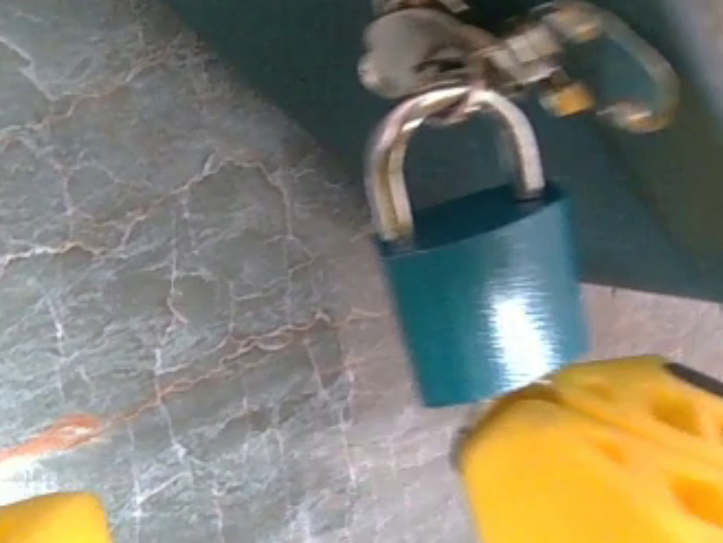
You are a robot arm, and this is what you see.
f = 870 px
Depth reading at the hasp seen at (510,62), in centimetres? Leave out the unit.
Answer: 9.2
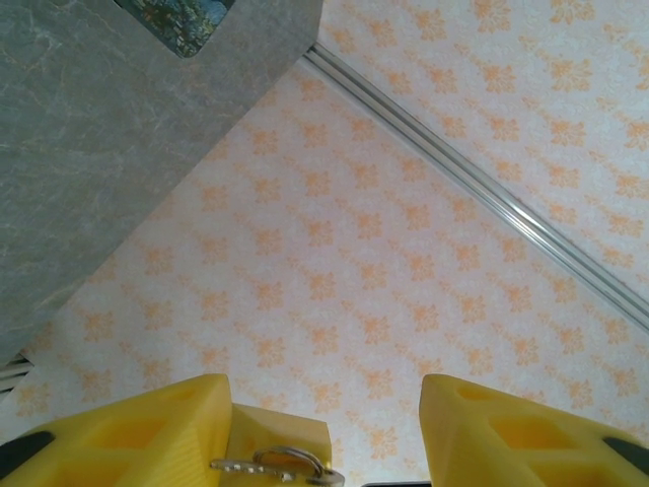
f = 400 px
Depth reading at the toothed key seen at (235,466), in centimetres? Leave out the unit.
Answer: 8.5
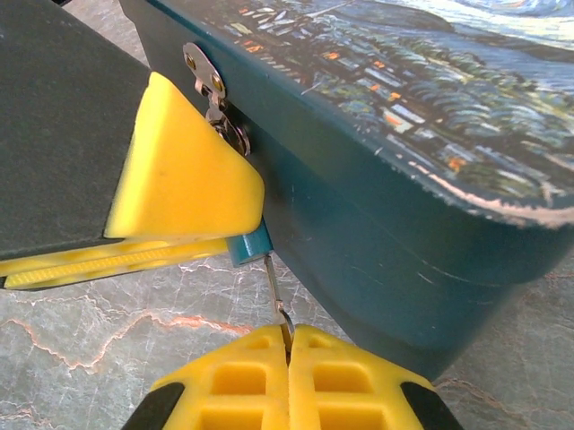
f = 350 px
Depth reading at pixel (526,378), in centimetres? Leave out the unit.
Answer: 12.6
